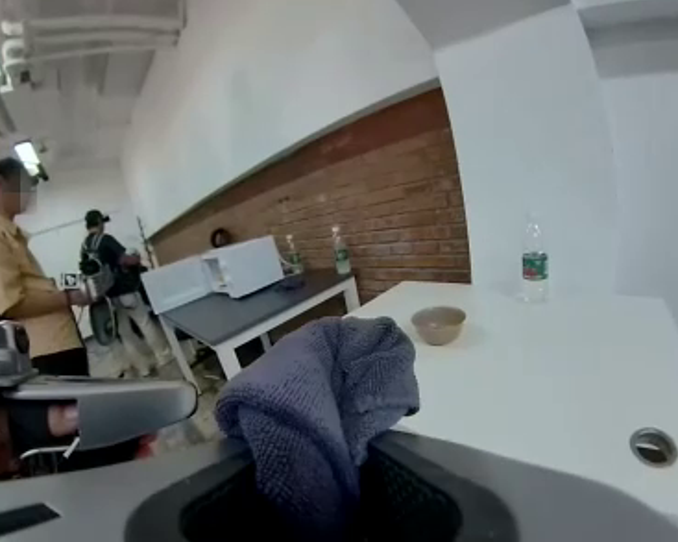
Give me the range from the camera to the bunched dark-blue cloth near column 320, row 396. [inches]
Around 3.3in.
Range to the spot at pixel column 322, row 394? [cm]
Around 8.6cm.
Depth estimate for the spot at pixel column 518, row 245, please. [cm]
Around 69.4cm.
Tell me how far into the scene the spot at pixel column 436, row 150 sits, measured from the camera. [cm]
Around 94.5cm.
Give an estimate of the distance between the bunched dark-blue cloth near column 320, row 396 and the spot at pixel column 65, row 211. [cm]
Around 543.1cm.
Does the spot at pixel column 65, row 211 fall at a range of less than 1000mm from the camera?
No.
